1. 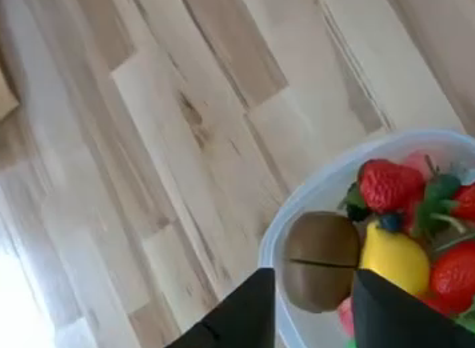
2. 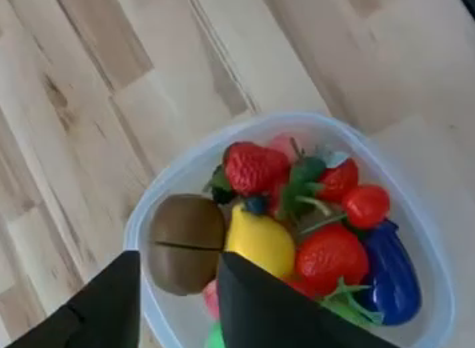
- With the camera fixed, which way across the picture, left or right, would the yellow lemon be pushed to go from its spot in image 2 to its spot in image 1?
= right
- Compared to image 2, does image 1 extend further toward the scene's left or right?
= left
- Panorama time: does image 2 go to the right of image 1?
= yes
